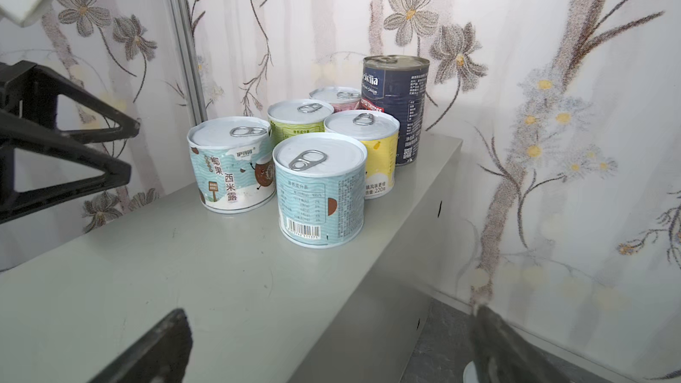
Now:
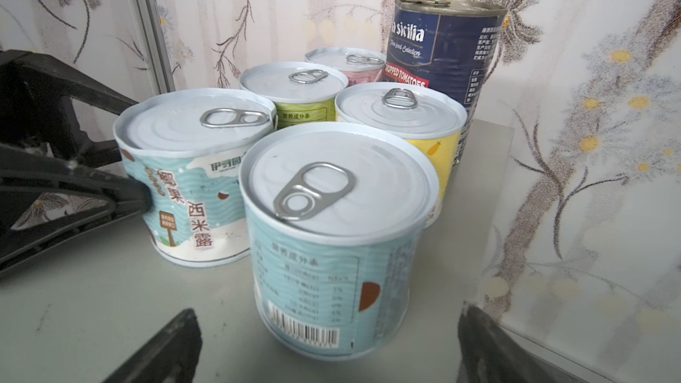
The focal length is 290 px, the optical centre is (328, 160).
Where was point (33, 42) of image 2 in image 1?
[106, 88]
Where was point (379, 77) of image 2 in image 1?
[358, 106]
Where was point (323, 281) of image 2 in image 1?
[310, 196]
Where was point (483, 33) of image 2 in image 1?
[412, 79]
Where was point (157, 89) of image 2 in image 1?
[193, 119]
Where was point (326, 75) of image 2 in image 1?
[320, 106]
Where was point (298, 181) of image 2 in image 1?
[300, 157]
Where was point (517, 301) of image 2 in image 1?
[498, 290]
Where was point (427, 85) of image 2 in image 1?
[382, 110]
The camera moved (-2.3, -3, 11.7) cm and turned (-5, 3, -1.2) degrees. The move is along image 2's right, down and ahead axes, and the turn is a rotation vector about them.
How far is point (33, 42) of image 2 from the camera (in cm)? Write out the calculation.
In image 1: (106, 88)
Lens distortion: small, but non-square pixels can throw off triangulation
Depth by eye ≈ 51.5 cm
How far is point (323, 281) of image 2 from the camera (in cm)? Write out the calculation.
In image 1: (310, 196)
Lens distortion: small, but non-square pixels can throw off triangulation
Depth by eye ≈ 9.1 cm
